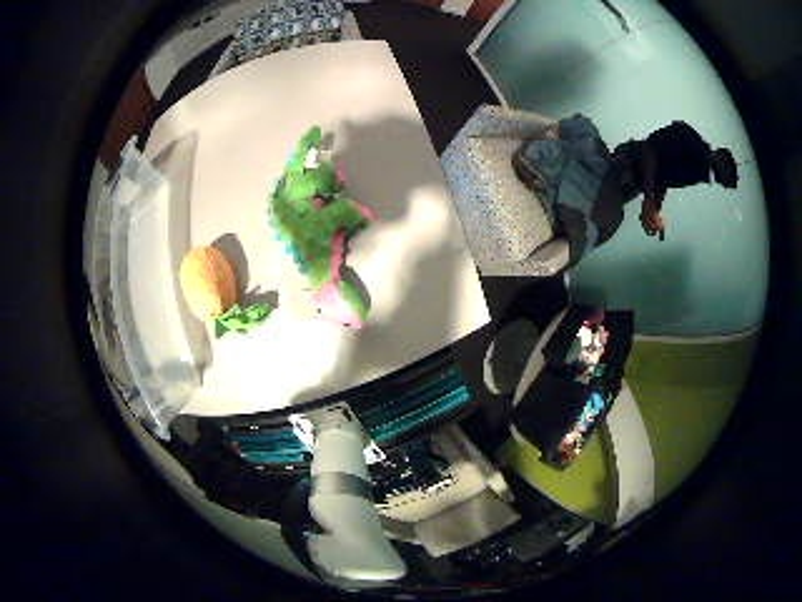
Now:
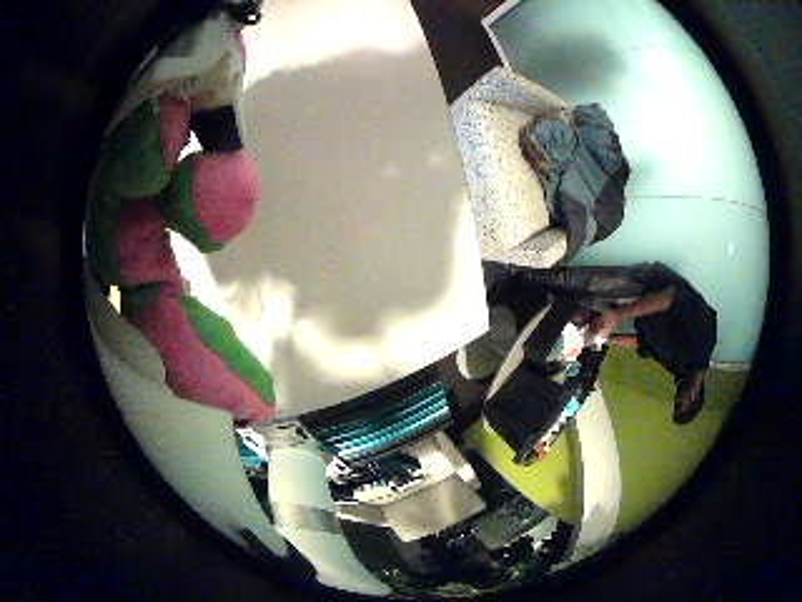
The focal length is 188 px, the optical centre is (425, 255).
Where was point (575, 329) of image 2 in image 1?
[590, 331]
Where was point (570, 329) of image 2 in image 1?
[585, 331]
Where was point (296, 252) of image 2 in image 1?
[356, 270]
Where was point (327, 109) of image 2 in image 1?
[364, 182]
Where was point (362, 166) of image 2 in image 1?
[390, 217]
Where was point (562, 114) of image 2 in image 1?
[549, 132]
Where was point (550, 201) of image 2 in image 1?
[550, 215]
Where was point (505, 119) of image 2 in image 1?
[497, 149]
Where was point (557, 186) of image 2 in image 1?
[555, 199]
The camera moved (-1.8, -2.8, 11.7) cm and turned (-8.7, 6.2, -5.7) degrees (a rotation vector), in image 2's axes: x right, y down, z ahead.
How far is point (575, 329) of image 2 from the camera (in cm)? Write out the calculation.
Same point in image 1: (590, 331)
Lens distortion: too large to triangulate
Depth by eye: about 75.6 cm
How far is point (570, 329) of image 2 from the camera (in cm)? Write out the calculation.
Same point in image 1: (585, 331)
Lens distortion: too large to triangulate
Depth by eye: about 73.5 cm
